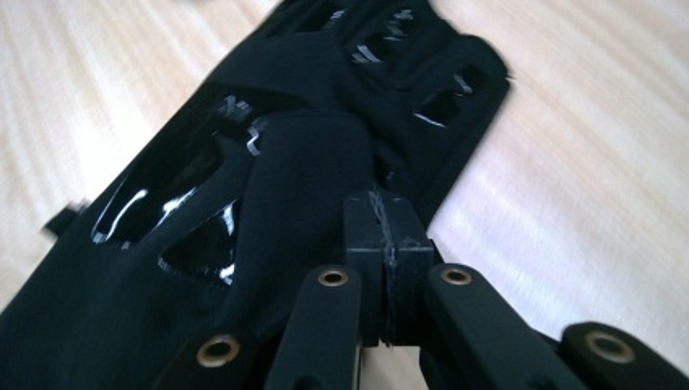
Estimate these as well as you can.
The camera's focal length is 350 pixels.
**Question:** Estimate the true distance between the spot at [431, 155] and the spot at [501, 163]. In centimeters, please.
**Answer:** 3.4 cm

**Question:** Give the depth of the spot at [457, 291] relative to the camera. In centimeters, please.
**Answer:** 6.5 cm

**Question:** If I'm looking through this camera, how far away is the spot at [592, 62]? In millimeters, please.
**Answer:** 142 mm

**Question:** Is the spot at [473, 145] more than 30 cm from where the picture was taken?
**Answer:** No

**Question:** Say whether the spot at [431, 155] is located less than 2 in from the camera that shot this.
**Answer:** No

